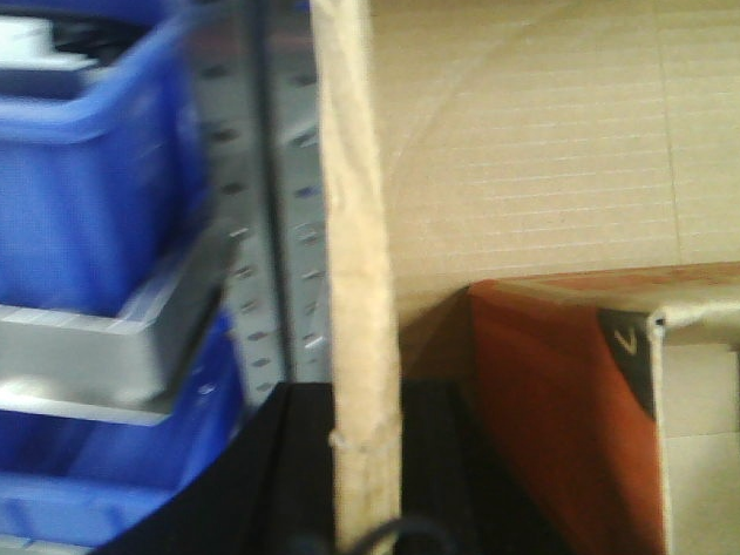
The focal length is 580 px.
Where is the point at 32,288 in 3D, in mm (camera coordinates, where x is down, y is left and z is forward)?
(7, 230, 394)

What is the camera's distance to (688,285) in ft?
0.42

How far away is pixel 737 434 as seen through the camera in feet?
0.75

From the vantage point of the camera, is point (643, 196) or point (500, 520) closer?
point (500, 520)

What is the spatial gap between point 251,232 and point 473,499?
1.345ft

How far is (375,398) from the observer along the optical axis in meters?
0.08

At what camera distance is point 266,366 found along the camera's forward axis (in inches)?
23.45

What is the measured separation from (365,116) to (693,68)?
24.3 cm

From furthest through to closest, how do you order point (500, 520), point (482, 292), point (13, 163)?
point (13, 163) → point (482, 292) → point (500, 520)

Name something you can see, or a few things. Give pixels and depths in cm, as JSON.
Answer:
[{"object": "smaller orange-brown box", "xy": [547, 408], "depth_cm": 17.5}]

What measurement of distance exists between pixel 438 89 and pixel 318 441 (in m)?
0.20

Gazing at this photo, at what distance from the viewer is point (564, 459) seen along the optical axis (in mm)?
167

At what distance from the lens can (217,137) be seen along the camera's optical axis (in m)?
0.40

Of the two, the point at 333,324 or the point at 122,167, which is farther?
the point at 122,167

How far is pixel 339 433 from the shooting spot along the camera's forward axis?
7.6cm

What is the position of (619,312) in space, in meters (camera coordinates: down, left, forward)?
(0.007, -0.053, 0.125)

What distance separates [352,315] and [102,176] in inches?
13.23

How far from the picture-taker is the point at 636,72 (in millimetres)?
254
